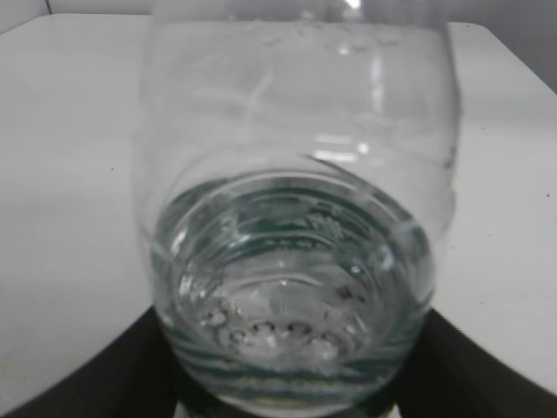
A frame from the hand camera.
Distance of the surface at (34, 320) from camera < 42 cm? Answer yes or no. Yes.
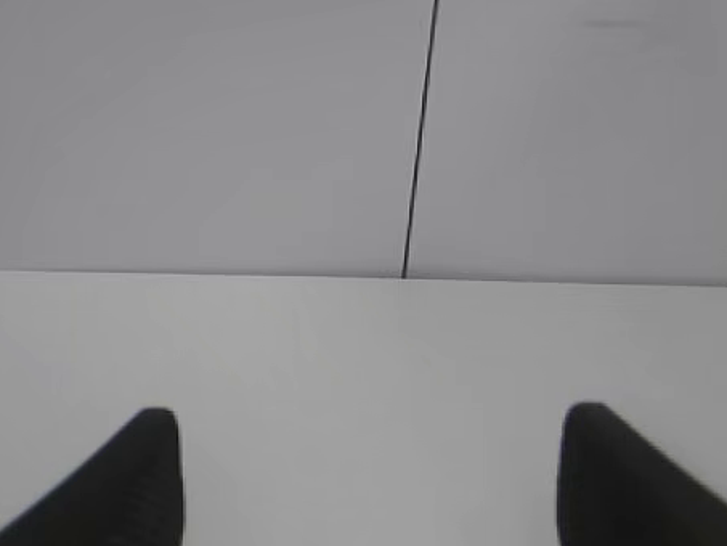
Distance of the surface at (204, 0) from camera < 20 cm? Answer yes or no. No.
